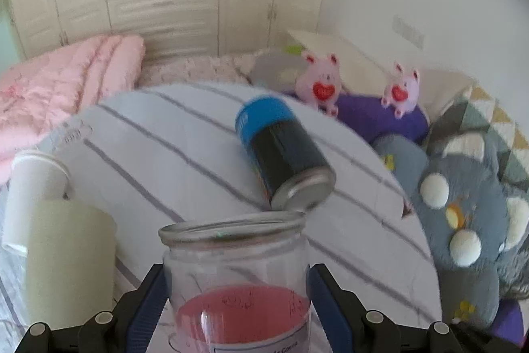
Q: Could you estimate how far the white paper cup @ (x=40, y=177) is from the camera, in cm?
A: Approximately 17.5 cm.
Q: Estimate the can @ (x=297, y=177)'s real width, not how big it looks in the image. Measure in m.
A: Approximately 0.059 m.
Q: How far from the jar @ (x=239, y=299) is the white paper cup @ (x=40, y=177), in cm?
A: Approximately 21.1 cm.
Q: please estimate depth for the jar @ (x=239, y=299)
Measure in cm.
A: Approximately 8.6 cm.
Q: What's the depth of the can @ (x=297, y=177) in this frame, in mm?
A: Approximately 187 mm.
